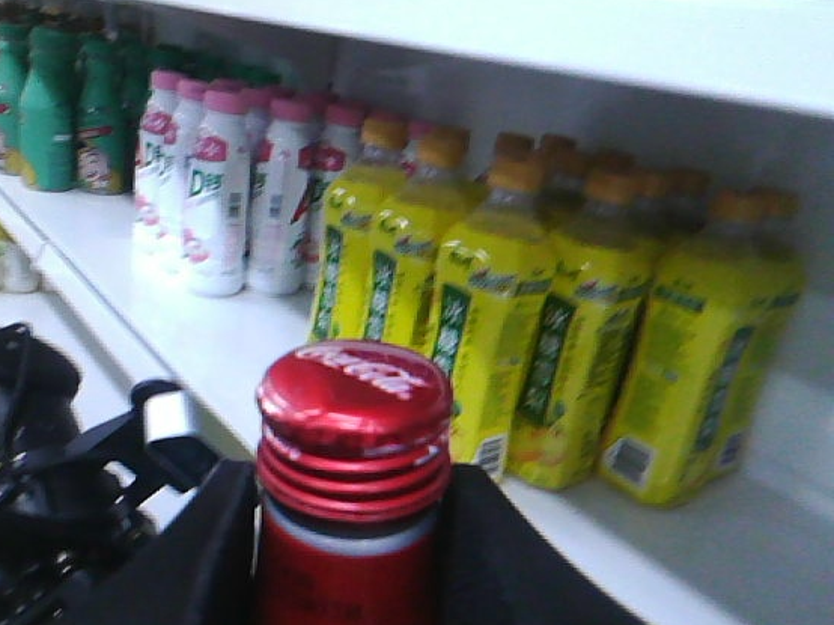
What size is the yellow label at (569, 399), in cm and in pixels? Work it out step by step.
Actual span ≈ 16.2 cm
Edges: (550, 486), (604, 245)
Span in the image = √((604 - 550)² + (486 - 245)²) = 247 px
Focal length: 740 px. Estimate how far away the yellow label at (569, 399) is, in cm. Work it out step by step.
Depth = focal length · actual span / span in the image = 740 · 16.2 / 247 = 48.5 cm
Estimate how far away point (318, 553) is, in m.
0.098
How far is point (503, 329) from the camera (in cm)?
43.3
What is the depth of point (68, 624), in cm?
7.2
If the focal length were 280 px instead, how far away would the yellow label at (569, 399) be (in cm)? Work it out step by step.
Depth = focal length · actual span / span in the image = 280 · 16.2 / 247 = 18.4 cm
